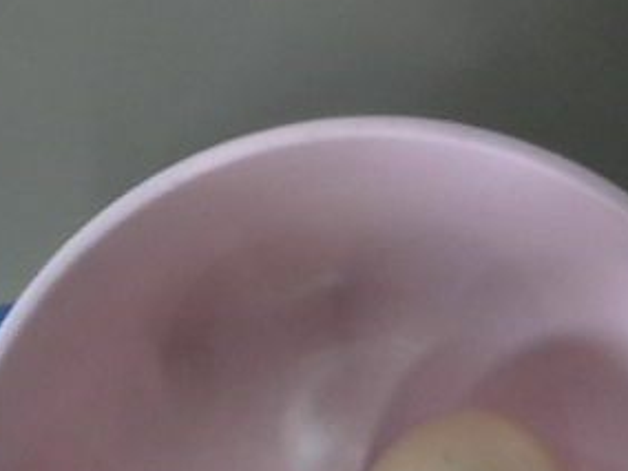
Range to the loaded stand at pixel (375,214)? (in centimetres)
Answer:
no loaded stand in view
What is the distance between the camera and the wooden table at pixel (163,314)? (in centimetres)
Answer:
no wooden table in this image
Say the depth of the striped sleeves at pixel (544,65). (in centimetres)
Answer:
not in this picture
